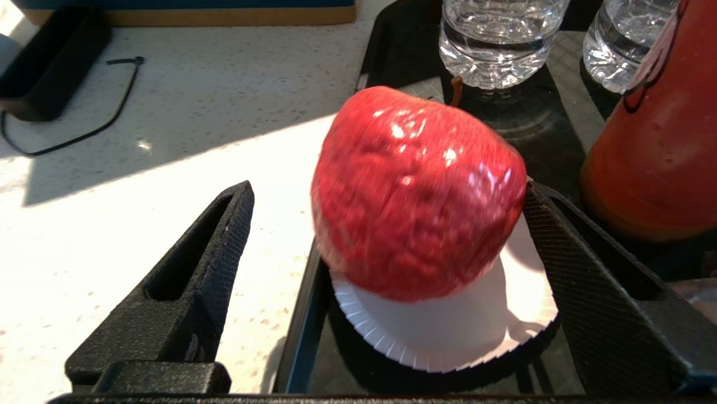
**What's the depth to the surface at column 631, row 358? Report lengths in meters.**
Around 0.070 meters

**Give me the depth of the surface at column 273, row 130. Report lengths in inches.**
Around 9.1 inches

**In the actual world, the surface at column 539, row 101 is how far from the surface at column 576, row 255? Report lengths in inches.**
Around 6.4 inches

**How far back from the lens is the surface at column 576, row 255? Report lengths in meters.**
Around 0.087 meters

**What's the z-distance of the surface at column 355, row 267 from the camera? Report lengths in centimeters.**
Around 11.4 centimeters

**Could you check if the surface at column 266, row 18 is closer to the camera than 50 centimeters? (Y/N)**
Y

